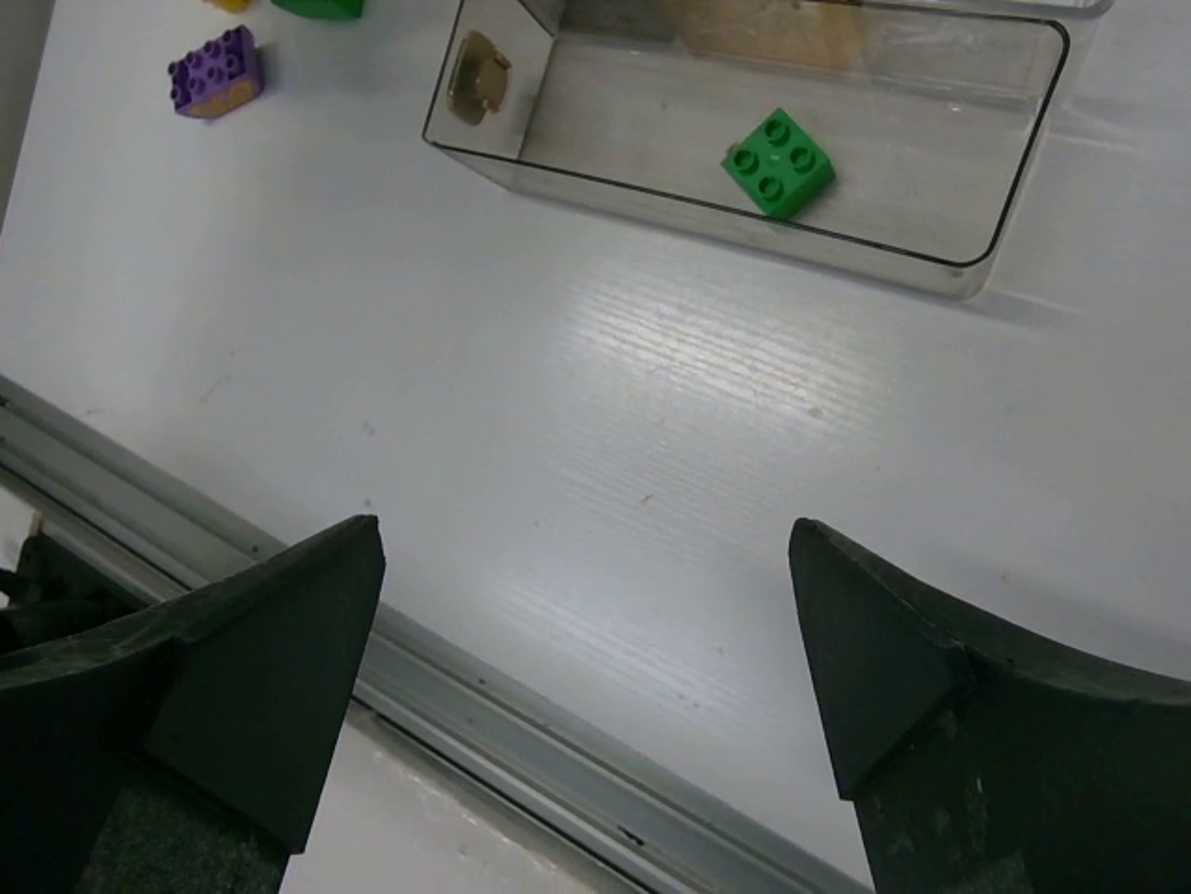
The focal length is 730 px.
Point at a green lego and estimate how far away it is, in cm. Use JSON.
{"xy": [778, 166], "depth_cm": 29.0}
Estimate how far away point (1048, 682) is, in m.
0.068
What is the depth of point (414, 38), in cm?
39.1
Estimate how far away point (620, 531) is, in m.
0.335
